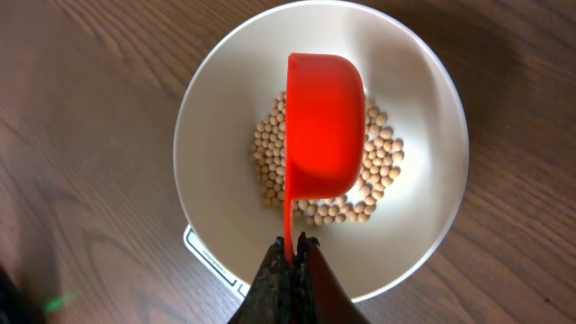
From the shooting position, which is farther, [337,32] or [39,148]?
[39,148]

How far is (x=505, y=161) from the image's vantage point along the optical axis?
0.692 feet

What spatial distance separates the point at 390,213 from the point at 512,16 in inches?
6.69

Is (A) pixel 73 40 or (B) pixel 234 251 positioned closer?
(B) pixel 234 251

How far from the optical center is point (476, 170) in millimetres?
217

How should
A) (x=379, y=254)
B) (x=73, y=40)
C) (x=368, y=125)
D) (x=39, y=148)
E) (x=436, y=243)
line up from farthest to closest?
(x=39, y=148)
(x=73, y=40)
(x=368, y=125)
(x=379, y=254)
(x=436, y=243)

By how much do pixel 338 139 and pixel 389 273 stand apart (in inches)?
3.68

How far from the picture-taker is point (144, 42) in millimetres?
326

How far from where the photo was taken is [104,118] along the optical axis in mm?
351

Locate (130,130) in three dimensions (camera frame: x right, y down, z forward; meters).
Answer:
(-0.180, -0.034, 0.337)

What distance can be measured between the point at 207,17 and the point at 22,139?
33.5 cm

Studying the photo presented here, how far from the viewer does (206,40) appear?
29.7cm

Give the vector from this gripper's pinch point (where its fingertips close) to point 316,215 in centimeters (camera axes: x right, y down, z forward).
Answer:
(2.3, 0.6, 12.0)

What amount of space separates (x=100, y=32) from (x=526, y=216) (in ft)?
1.532

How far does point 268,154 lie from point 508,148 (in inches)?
6.93

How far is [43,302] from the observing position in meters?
0.399

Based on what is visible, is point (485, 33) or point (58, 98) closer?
point (485, 33)

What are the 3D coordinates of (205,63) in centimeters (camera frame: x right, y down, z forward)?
(-4.9, -6.0, 18.0)

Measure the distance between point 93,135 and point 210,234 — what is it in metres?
0.268

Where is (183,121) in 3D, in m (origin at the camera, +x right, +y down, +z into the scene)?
(-0.065, -0.024, 0.186)

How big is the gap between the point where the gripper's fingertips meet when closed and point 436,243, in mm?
81

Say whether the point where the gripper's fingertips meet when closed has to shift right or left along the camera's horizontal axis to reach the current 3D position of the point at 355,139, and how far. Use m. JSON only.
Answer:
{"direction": "right", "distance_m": 0.022}

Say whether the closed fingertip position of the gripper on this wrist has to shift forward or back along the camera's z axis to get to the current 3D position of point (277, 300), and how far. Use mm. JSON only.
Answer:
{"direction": "back", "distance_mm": 30}

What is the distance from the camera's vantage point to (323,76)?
95 mm

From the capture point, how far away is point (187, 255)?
1.020 feet

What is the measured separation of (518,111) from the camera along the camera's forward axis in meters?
0.208

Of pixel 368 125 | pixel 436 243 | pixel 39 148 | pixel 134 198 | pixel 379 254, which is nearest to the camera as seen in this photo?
pixel 436 243
